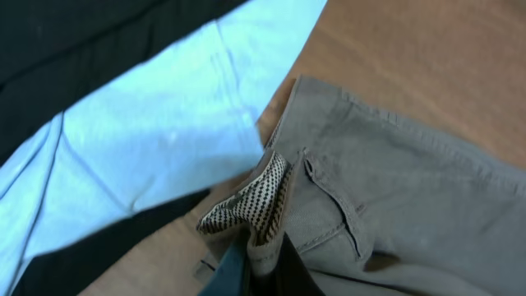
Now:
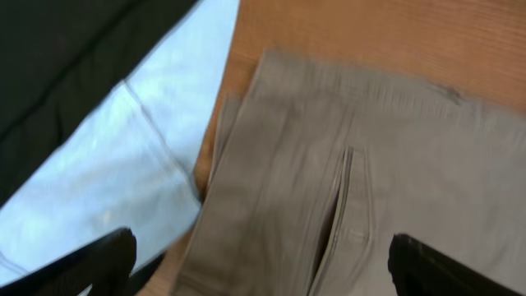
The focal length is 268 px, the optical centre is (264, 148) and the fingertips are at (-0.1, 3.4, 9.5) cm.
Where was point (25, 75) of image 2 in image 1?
out of view
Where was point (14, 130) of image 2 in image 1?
[110, 33]
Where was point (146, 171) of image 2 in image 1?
[217, 107]
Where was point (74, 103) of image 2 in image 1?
[168, 26]
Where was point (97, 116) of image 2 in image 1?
[183, 45]
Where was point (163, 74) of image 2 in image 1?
[251, 26]
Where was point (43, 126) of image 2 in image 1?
[135, 38]
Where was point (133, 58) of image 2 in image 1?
[230, 3]
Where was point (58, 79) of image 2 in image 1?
[160, 1]
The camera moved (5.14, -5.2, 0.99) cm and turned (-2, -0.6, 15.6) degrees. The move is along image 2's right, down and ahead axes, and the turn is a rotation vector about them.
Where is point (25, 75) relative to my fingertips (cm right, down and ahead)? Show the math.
Match in image 1: out of view, so can't triangulate
Estimated depth ~ 22.3 cm
Right of the camera ~ -20.2 cm
Down from the camera ~ -6.2 cm
From the fingertips = (right, down, depth) - fingertips = (-20.2, -6.2, 22.3) - (-0.1, 3.4, 9.5) = (-20.1, -9.6, 12.8) cm
Would the fingertips close on that exact spot? no
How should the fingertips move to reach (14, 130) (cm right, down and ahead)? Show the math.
Match in image 1: (110, 33)
Lens distortion: small
With the camera's turn undone = (110, 33) rotated by (2, 0.6, -15.6) degrees = (85, 69)
Disparity in x = 85 - 14 = 71 px
Pixels from centre = 85 - 264 = -179 px
Depth = (focal length * move right - pixels from centre * move ahead) / disparity = (268 * 5.14 - (-179) * 0.99) / 71 = (1377.52 - (-177.21)) / 71 = 1554.73 / 71 = 21.9 cm
Right of the camera ~ -20.7 cm
Down from the camera ~ -1.5 cm
From the fingertips = (right, down, depth) - fingertips = (-20.7, -1.5, 21.9) - (-0.1, 3.4, 9.5) = (-20.6, -4.9, 12.4) cm
Would the fingertips close on that exact spot? no
